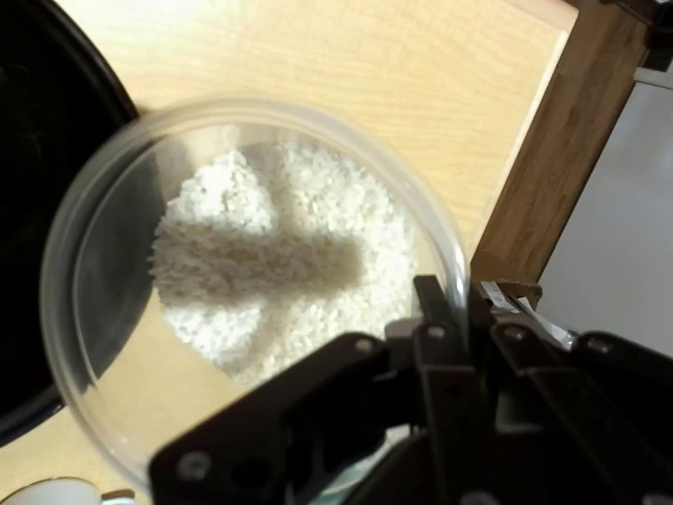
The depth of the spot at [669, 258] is 174.1 centimetres.
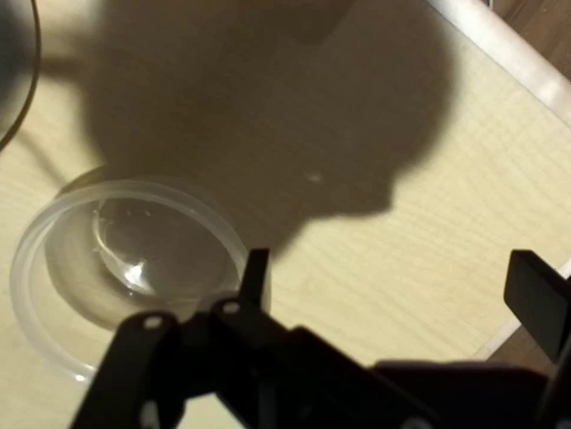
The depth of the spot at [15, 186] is 30.6 centimetres.
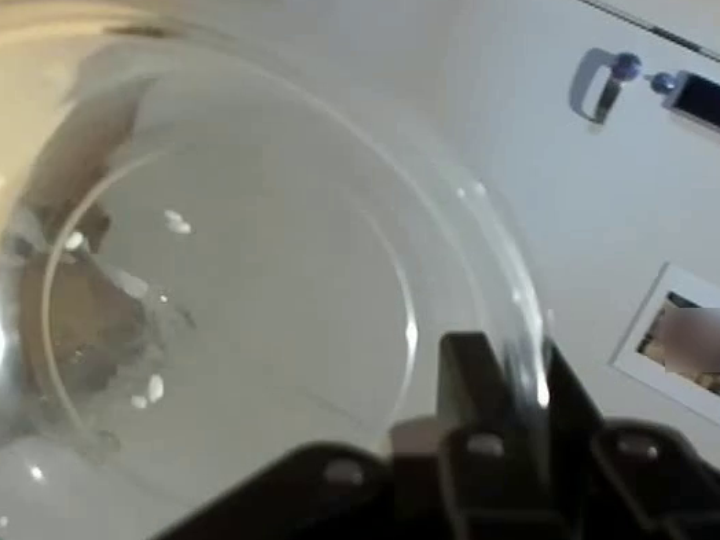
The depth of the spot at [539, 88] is 191.9 centimetres.
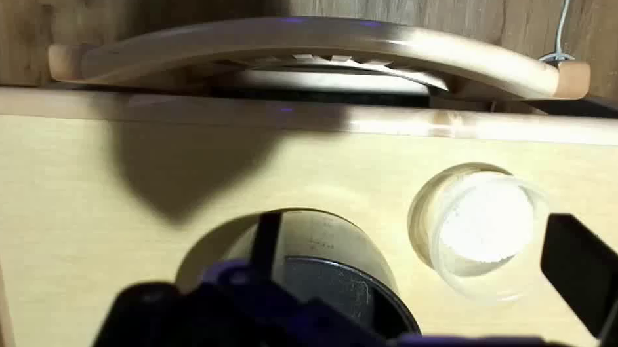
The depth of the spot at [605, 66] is 123.9 centimetres.
